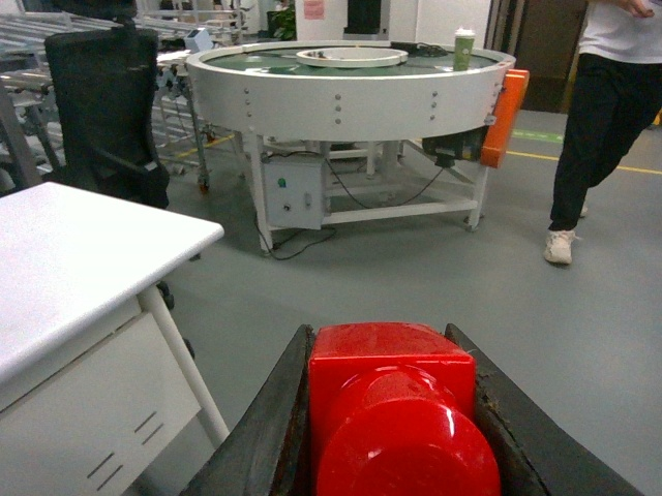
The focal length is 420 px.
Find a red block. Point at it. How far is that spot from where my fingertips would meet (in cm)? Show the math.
Where the fingertips would meet: pixel (373, 351), depth ~ 10.1 cm
Red block: pixel (394, 431), depth ~ 6.3 cm
Forward = object depth - fingertip depth = 6.3 - 10.1 = -3.8 cm
Right of the fingertips ~ 0.0 cm
Down from the fingertips ~ 0.3 cm
Straight-line distance = sqrt(forward**2 + right**2 + down**2) = sqrt((-3.8)**2 + 0.0**2 + 0.3**2) = 3.8 cm
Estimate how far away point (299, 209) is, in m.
1.906
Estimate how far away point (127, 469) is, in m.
0.748
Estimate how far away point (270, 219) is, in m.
1.950
